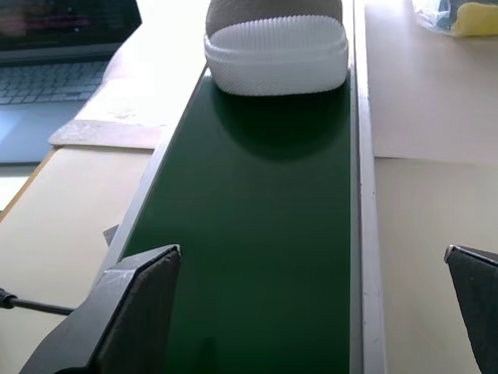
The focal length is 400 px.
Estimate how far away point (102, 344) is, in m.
0.060
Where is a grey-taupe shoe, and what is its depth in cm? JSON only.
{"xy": [268, 46], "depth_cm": 17.1}
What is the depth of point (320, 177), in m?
0.151
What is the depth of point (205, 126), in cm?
17.6
